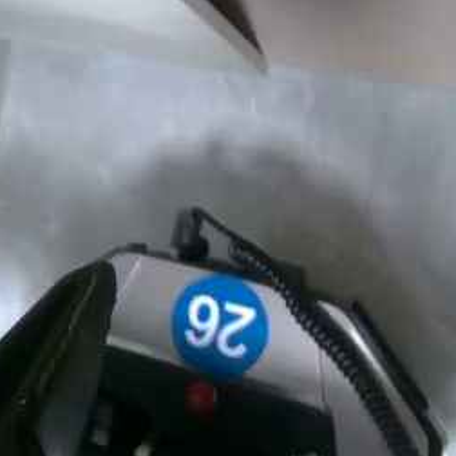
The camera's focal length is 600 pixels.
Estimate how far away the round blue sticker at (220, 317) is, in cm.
57.0
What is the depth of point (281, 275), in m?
0.541
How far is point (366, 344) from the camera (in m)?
0.533
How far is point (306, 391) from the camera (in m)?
0.547
